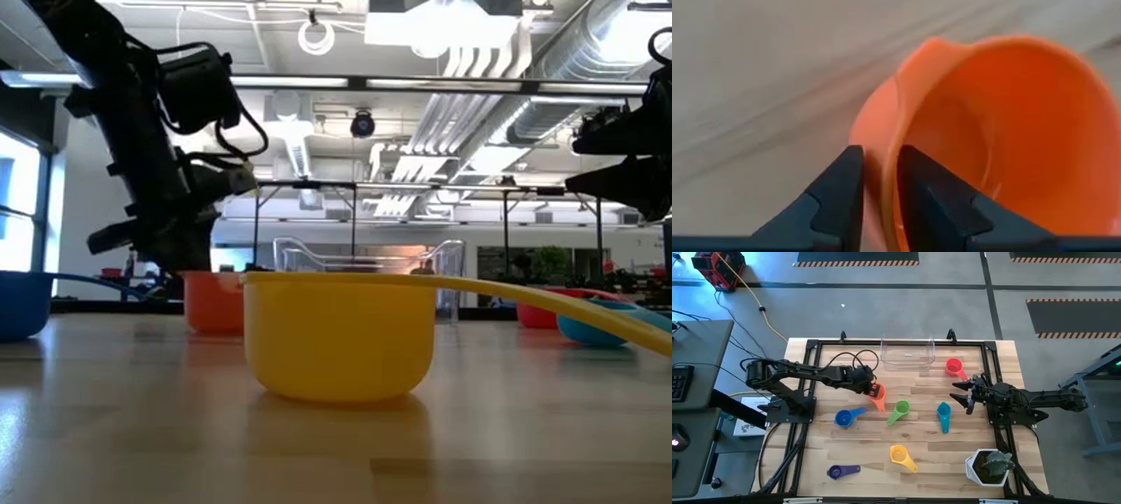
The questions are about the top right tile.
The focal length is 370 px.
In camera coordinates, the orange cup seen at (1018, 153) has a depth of 15.1 centimeters.
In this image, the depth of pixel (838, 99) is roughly 14.1 centimeters.
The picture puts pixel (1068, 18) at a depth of 18.4 centimeters.
